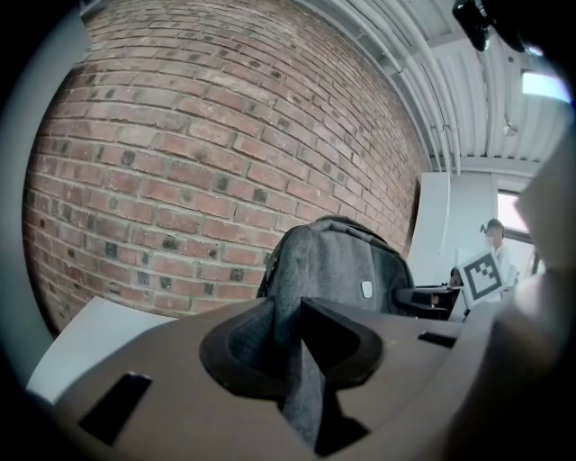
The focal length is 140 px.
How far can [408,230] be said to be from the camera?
101.7cm

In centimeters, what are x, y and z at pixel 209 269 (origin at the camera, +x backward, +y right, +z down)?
(-33.3, -21.3, 10.7)

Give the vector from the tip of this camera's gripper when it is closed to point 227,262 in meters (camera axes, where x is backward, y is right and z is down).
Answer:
(-0.244, -0.176, 0.036)

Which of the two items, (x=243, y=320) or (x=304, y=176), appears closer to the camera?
(x=243, y=320)

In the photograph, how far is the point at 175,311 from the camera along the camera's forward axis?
296 mm

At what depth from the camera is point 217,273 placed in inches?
13.57

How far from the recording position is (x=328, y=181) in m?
0.469

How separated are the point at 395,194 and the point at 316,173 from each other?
715 mm

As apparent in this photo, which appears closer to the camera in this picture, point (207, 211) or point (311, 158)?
point (207, 211)

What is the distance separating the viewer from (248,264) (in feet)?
1.262

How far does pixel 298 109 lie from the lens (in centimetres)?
36.2

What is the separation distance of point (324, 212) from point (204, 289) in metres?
0.462

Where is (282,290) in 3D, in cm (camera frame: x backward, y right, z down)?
(-9.8, -0.4, 4.6)

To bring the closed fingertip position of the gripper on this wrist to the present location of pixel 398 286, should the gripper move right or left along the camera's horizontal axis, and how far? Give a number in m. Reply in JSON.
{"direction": "right", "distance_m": 0.170}

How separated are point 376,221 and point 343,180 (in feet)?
1.171

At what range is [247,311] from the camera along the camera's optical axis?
7.3 cm

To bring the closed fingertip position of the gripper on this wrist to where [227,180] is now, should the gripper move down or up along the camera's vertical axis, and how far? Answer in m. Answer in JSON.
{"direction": "up", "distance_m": 0.180}

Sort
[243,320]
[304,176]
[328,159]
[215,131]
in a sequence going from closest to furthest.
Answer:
[243,320] → [215,131] → [304,176] → [328,159]

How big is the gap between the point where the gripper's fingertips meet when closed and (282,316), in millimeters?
25

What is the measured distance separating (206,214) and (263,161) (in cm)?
20.7

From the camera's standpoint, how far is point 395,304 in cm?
17.1

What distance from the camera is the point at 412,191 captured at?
959mm

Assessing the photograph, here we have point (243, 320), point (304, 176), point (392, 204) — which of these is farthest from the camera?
point (392, 204)

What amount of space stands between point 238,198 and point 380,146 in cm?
80.2

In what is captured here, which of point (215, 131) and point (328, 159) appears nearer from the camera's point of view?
point (215, 131)

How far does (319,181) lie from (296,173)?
3.82 inches

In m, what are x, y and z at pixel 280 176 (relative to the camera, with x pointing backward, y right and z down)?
(-0.380, -0.021, -0.158)
